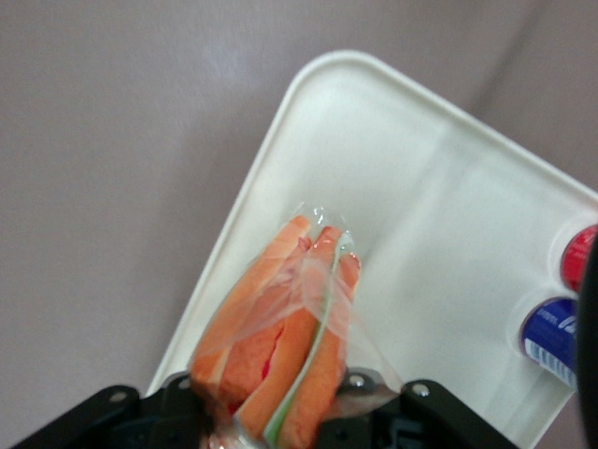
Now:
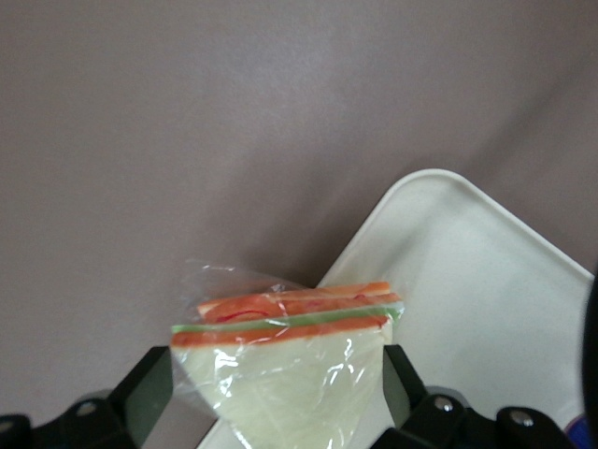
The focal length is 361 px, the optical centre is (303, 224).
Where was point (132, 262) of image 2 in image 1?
[6, 225]
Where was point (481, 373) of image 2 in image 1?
[429, 285]
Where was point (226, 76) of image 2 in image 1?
out of view
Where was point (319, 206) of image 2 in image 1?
[216, 123]
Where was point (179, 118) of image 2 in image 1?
[19, 34]
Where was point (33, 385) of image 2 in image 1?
out of view
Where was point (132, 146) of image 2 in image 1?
out of view
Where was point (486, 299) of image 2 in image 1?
[422, 203]
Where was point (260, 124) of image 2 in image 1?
[125, 32]
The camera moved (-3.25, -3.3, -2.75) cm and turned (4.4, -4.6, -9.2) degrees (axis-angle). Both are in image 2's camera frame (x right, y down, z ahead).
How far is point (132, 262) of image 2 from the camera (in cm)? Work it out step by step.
In image 1: (6, 225)
Lens distortion: small
With the camera's turn undone = (6, 225) rotated by (-4.4, 4.6, 9.2) degrees = (53, 209)
Shift in x = 53 - 132 = -79 px
Pixels from centre = 53 - 303 = -250 px
Depth = (focal length × move right - pixels from centre × move ahead) / shift = (361 × (-3.25) - (-250) × (-2.75)) / (-79) = (-1173.25 - 687.5) / (-79) = -1860.75 / (-79) = 23.6 cm
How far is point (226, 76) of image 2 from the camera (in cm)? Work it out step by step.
In image 1: out of view, so can't triangulate
Estimated depth ≈ 21.3 cm
